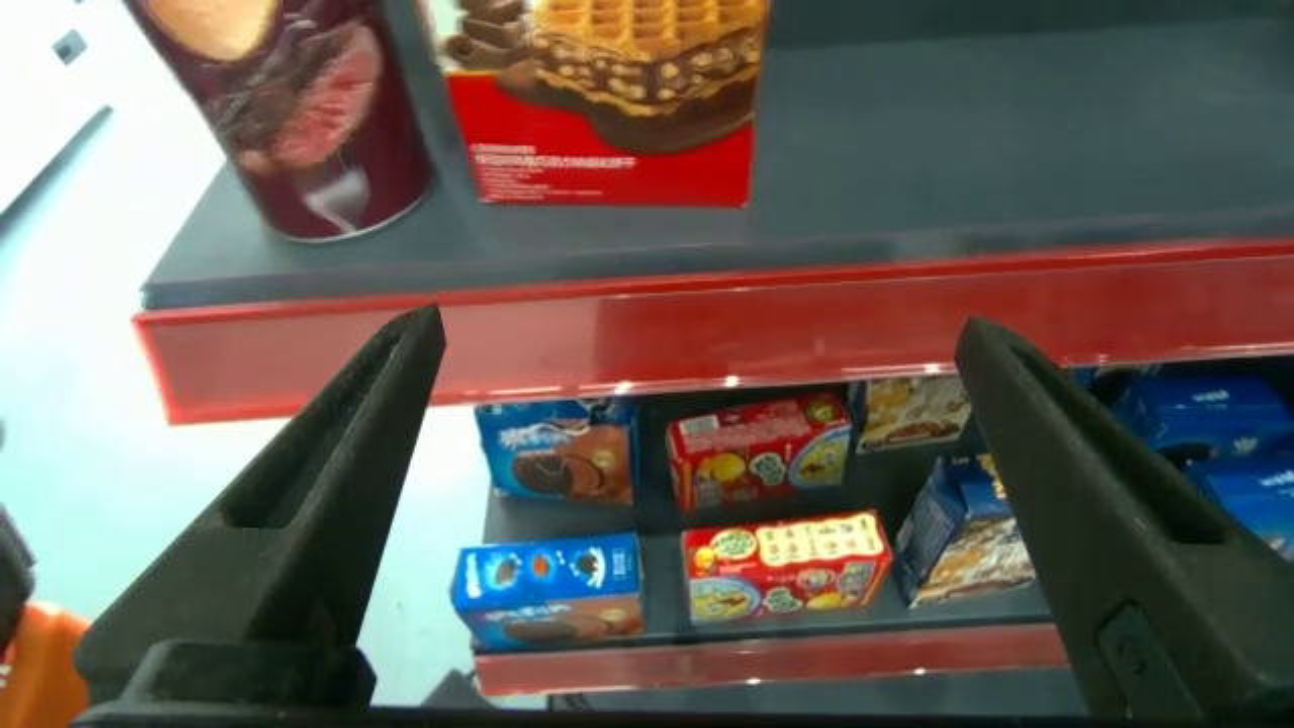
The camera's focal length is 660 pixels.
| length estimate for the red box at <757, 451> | 14.1 centimetres |
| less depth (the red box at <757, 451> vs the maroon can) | the maroon can |
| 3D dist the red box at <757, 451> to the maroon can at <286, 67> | 41.2 centimetres |
